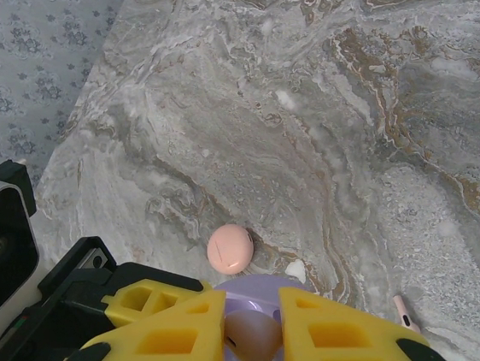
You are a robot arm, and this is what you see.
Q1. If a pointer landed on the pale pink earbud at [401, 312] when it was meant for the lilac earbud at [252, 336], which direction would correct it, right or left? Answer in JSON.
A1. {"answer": "left"}

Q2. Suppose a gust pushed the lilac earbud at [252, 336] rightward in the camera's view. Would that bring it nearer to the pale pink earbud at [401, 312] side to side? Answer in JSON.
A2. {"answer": "yes"}

